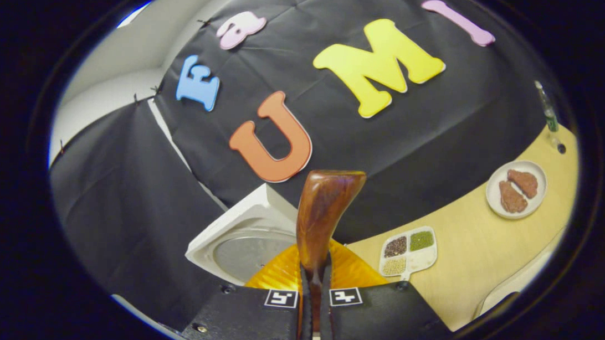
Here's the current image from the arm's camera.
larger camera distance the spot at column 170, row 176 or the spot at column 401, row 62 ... The spot at column 170, row 176
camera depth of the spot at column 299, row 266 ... 0.096 metres
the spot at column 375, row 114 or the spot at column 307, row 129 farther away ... The spot at column 307, row 129
